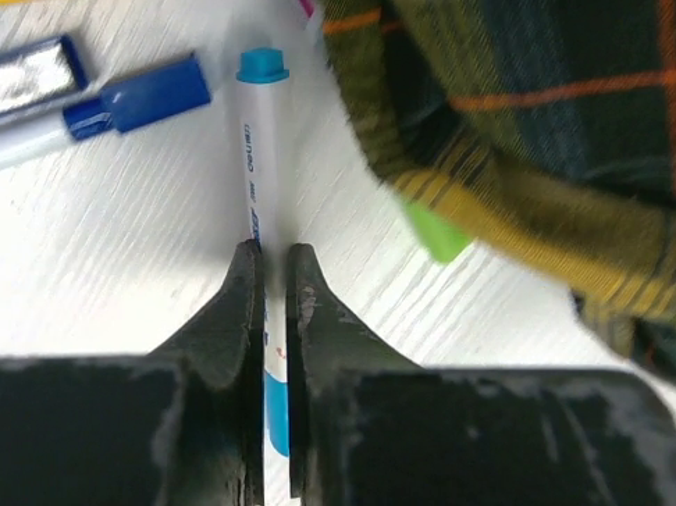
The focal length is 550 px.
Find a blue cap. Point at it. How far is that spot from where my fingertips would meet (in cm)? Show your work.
Where the fingertips would meet: pixel (278, 255), depth ≈ 14.9 cm
Blue cap: pixel (137, 102), depth ≈ 12.0 cm
Forward = object depth − fingertip depth = 12.0 − 14.9 = -2.9 cm
Right of the fingertips ≈ -3.1 cm
Down from the fingertips ≈ -3.8 cm
Straight-line distance = √(forward² + right² + down²) = √((-2.9)² + (-3.1)² + (-3.8)²) = 5.7 cm
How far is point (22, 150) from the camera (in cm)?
12.3
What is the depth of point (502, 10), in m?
0.085
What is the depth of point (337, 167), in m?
0.145
